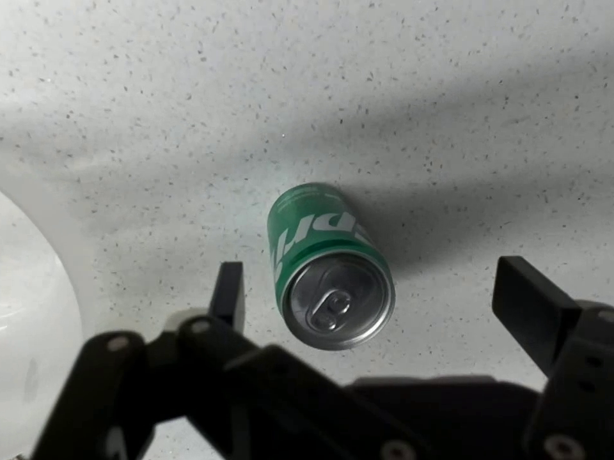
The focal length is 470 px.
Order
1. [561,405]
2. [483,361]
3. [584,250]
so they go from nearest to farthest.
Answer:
[561,405], [584,250], [483,361]

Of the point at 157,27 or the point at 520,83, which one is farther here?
the point at 520,83

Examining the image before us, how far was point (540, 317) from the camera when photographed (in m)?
0.137

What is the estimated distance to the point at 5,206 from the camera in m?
0.283

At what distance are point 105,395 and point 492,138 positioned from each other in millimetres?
286

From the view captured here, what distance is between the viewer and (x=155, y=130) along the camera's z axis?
279 millimetres

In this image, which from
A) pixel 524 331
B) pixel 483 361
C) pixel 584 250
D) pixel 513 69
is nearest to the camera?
pixel 524 331

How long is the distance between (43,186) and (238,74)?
0.140m

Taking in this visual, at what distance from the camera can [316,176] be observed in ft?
0.995

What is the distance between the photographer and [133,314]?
32.4 centimetres

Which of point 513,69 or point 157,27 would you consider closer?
point 157,27

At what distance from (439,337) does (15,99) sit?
12.96 inches

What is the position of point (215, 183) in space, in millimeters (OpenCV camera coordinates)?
(-59, -30, 296)

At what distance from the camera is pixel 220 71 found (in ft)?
0.888

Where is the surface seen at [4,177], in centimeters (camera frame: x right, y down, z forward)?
(-18.2, -3.1, 27.1)

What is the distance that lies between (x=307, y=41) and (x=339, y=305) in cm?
15.4

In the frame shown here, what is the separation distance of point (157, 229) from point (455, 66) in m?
0.213

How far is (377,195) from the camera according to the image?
313 millimetres

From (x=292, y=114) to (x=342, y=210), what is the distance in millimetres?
72

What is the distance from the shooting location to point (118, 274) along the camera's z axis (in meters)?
0.311

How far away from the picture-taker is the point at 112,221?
11.68 inches

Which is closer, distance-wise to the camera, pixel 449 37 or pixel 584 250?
pixel 449 37

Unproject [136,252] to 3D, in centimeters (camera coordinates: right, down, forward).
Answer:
(-11.4, 1.5, 30.7)
